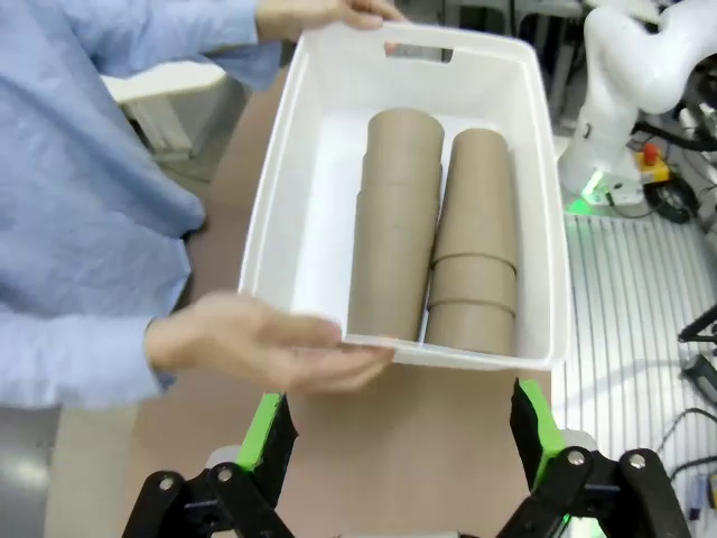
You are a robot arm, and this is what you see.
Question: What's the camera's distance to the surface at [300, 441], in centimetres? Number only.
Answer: 50.0

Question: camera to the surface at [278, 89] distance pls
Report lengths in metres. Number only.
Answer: 0.858

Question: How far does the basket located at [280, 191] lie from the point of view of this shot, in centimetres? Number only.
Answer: 36.5

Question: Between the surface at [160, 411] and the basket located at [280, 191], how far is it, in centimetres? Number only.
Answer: 39.3

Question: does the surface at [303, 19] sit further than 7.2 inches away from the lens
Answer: yes

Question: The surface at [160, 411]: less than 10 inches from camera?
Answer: no

